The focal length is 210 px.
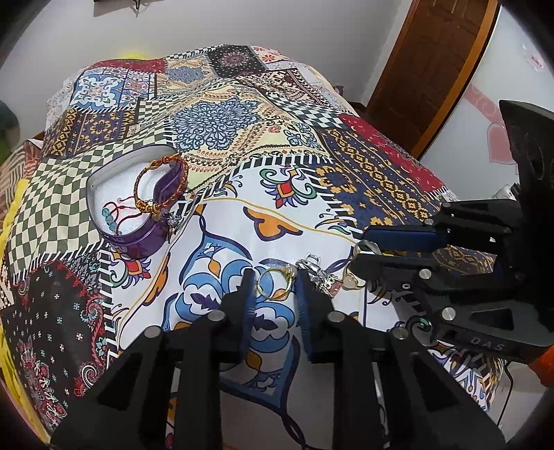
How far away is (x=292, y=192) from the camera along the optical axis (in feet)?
0.534

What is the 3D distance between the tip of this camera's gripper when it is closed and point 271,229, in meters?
0.032

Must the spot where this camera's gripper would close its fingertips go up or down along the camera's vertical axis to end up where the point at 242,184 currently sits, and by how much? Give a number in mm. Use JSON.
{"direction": "up", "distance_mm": 64}

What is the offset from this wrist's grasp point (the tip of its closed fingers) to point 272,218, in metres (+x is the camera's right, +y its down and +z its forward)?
(-0.003, -0.038, 0.012)

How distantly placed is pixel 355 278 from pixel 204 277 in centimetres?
9.0

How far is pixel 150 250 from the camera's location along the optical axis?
0.145 metres

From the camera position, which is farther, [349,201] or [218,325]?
[349,201]

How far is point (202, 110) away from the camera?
0.857 ft

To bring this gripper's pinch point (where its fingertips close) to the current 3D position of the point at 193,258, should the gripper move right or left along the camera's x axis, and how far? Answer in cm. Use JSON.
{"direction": "left", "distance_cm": 5.2}

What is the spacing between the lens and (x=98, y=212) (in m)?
0.135

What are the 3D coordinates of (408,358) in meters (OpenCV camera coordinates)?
(0.044, 0.046, 0.051)

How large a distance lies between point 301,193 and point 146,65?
653mm

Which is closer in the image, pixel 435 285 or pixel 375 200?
pixel 435 285

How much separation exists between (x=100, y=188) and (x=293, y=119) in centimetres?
23.5

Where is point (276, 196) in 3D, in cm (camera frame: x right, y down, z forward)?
(-0.1, -2.0, 15.6)

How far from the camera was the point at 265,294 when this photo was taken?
0.111 metres

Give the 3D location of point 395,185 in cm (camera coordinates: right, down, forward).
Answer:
(13.8, -4.4, 22.0)

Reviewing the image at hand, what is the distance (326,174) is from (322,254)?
0.088m

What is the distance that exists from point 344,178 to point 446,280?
13.6cm

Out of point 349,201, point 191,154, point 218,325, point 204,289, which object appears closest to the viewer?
point 218,325

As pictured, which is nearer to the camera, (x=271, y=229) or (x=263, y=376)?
(x=263, y=376)

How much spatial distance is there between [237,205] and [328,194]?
0.076 metres

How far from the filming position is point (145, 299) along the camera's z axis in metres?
0.121

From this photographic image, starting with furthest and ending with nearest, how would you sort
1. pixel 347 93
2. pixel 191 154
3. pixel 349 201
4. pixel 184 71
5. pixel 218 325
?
pixel 347 93 > pixel 184 71 > pixel 191 154 > pixel 349 201 > pixel 218 325

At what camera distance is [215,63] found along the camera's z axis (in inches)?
19.79

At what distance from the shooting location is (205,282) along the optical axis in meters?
0.111

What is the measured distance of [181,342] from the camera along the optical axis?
63mm
